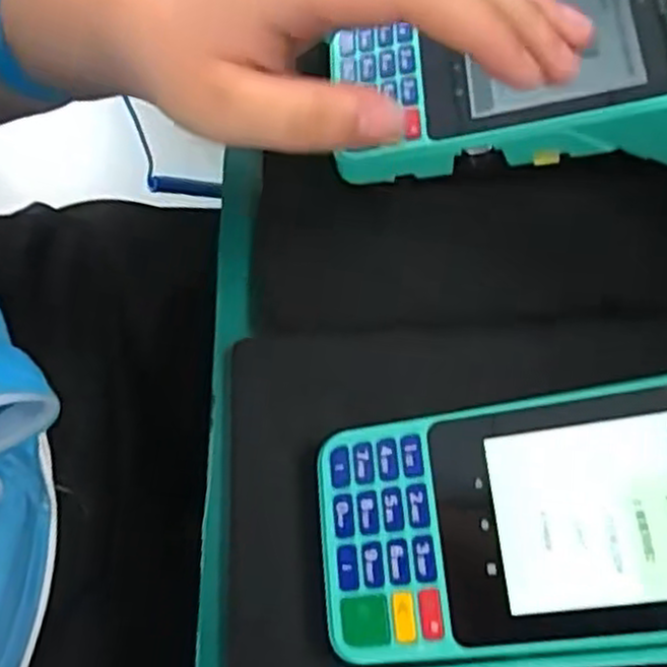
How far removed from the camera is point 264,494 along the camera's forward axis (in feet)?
1.016

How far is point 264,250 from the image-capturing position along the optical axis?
0.304m

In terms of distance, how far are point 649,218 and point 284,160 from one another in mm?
153

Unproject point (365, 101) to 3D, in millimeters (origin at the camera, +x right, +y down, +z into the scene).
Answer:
(9, -63, 199)

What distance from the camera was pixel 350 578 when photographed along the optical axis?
0.244 metres

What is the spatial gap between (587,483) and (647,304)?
95 mm

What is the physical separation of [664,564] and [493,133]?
0.526ft

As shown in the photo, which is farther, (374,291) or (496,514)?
(374,291)

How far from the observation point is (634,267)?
296 mm

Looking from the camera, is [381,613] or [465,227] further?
[465,227]

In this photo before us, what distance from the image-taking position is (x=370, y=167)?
0.304 meters

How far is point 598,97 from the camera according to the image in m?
0.270

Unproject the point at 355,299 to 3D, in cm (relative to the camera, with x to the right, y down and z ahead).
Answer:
(0.9, -1.4, 30.0)

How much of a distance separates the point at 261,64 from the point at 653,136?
0.160 m

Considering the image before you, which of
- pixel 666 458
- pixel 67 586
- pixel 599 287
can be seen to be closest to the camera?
pixel 666 458

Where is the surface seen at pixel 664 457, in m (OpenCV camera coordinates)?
(0.100, 0.037, 0.224)

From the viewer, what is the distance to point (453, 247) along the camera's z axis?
0.293 metres

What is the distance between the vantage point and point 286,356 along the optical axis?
0.303 m

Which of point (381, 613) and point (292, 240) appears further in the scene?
point (292, 240)

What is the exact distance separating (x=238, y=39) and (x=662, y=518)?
18.4 centimetres

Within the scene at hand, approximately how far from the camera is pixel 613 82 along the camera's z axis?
27.3 centimetres

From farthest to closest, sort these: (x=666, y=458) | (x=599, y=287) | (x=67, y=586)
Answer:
(x=67, y=586)
(x=599, y=287)
(x=666, y=458)

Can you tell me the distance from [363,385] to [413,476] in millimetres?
63
